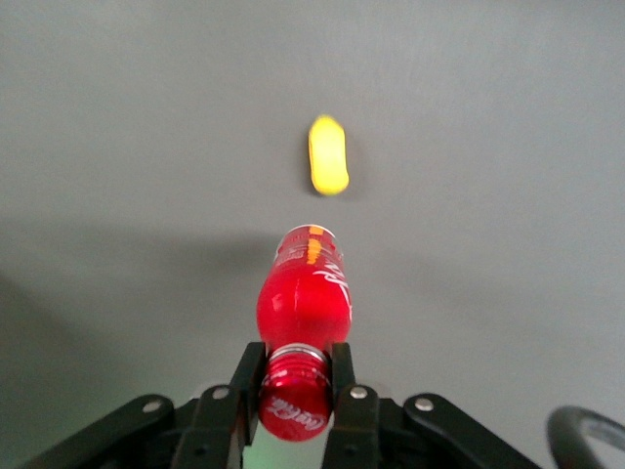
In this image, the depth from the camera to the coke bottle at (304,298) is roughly 16.1 cm.
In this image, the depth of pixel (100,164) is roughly 43.6 cm.
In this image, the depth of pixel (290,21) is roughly 40.9 cm.
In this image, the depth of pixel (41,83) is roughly 41.1 cm.
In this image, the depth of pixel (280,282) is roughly 17.3 cm.
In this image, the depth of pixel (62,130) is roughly 42.4 cm.
